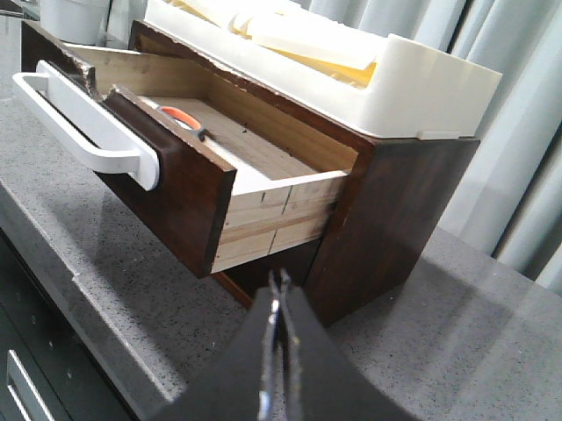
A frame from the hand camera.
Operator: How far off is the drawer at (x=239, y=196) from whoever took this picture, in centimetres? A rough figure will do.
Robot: 26 centimetres.
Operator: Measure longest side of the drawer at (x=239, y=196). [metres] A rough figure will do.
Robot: 0.32 metres.
